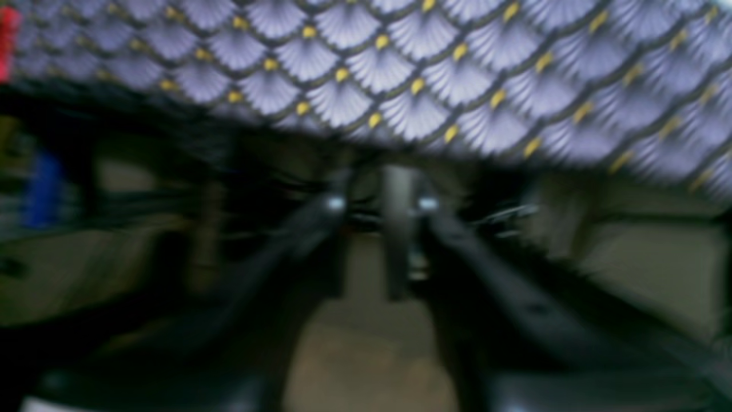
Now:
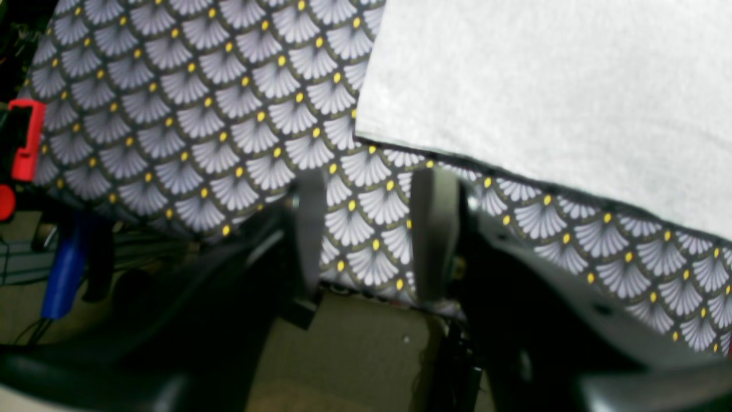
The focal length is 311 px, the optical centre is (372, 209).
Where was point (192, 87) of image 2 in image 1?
out of view
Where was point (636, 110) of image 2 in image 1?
out of view
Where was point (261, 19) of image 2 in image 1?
out of view
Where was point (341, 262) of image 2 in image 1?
[304, 106]
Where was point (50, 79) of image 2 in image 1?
out of view
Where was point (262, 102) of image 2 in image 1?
out of view
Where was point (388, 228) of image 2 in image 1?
[357, 57]
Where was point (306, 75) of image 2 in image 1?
out of view
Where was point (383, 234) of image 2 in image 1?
[352, 67]
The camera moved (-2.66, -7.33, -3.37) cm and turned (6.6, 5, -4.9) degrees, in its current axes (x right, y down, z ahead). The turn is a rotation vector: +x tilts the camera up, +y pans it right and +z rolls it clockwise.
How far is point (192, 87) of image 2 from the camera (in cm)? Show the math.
Same point in image 1: out of view, so can't triangulate
Depth by eye ≈ 21.1 cm
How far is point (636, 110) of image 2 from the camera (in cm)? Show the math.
Same point in image 1: out of view, so can't triangulate
Depth by eye ≈ 20.2 cm
